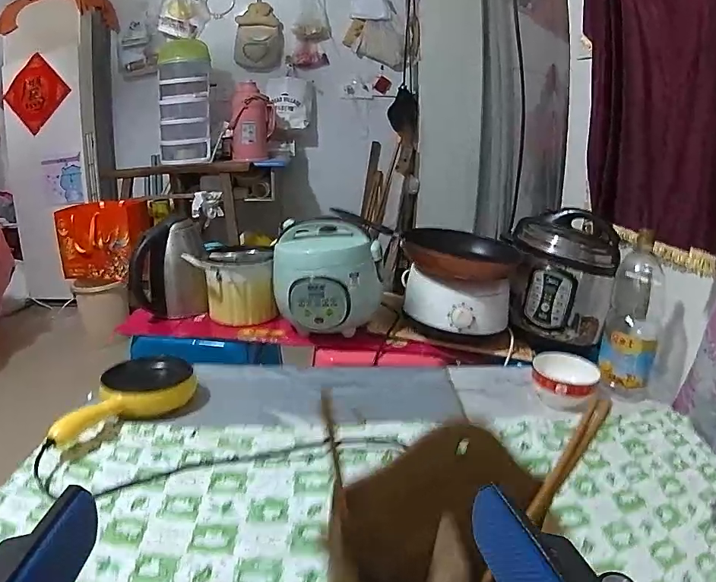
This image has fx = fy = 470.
[request] camera to the red-and-white bowl seen at column 566, row 381 distance pls
Roughly is fine.
[reply] 67 centimeters
[request] Say how far the yellow mini frying pan seen at column 148, row 388 is from the red-and-white bowl seen at column 566, row 381. Roughly is fine.
[reply] 63 centimeters
[request] Depth estimate for the plastic bottle seen at column 635, row 320, please. Roughly is fine.
[reply] 72 centimeters
[request] Please estimate how far the plastic bottle seen at column 635, row 320 lies from point column 619, row 40. Roughly is fine.
[reply] 68 centimeters
[request] Is point column 619, row 40 located more distant from the camera compared to the yellow mini frying pan seen at column 148, row 388? (Y/N)
[reply] Y
[request] please estimate depth for point column 464, row 147
Roughly is fine.
[reply] 220 centimeters
[request] Which one is more distant from the lens: point column 498, row 88 or point column 77, row 474?
[reply] point column 498, row 88
